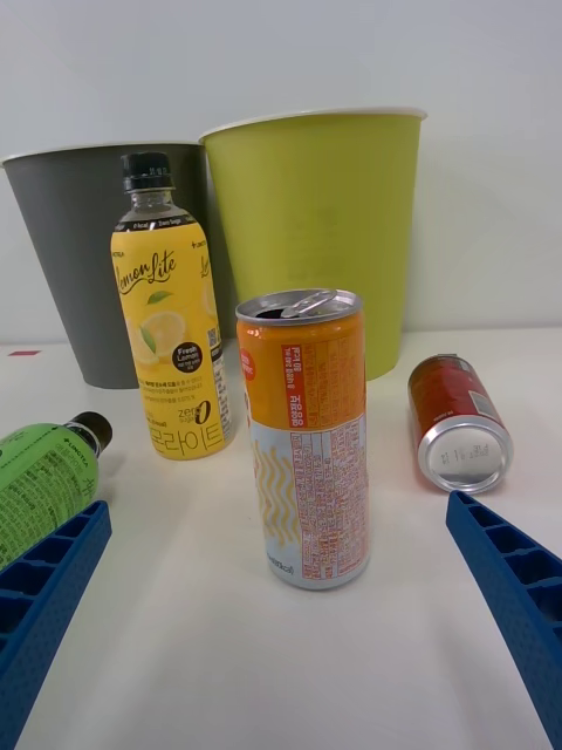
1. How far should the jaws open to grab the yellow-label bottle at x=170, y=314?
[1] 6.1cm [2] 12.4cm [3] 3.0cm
[1]
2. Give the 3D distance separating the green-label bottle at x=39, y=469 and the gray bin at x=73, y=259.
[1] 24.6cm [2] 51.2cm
[1]
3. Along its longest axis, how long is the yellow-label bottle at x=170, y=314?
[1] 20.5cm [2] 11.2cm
[1]
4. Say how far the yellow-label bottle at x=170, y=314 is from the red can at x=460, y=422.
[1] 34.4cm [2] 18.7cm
[2]
